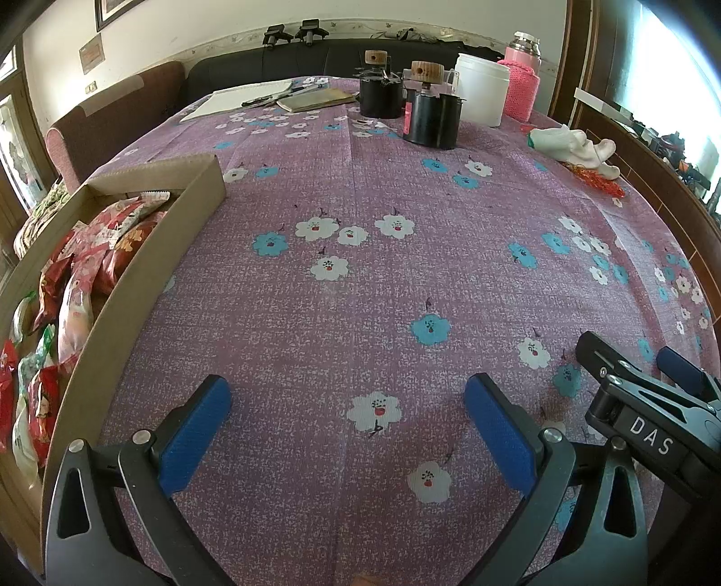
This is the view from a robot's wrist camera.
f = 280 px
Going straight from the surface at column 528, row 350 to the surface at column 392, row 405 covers 3.0 inches.
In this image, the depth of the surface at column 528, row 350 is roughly 4.7 inches.
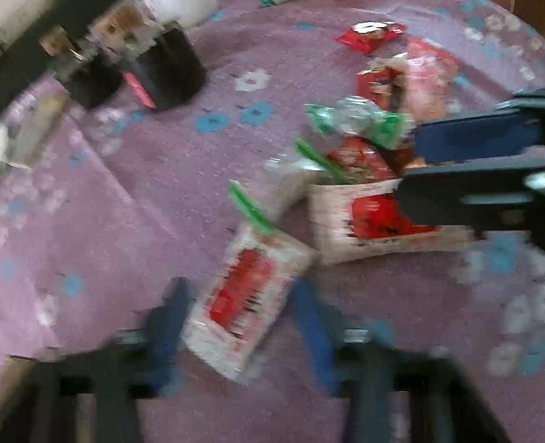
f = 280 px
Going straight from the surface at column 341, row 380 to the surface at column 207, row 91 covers 8.0 inches.
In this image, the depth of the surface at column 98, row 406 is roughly 1.8 inches.
